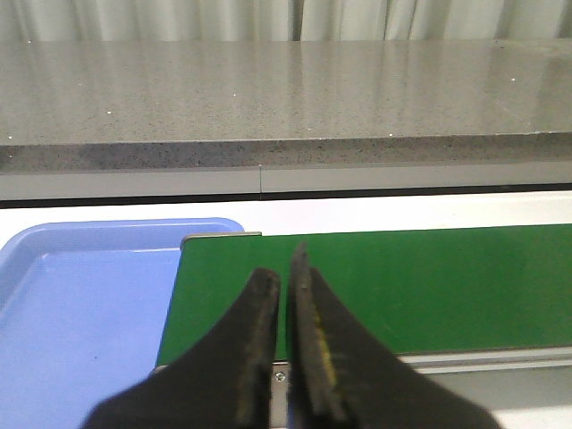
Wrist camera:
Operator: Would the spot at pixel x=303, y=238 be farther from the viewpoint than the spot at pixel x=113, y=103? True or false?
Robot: False.
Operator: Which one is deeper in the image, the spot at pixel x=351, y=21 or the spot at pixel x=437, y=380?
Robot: The spot at pixel x=351, y=21.
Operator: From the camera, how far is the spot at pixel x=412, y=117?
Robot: Approx. 641 mm.
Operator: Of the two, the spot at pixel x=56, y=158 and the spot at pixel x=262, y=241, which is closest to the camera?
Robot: The spot at pixel x=262, y=241.
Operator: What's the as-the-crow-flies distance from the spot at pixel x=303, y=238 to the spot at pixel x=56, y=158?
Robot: Approx. 356 mm.
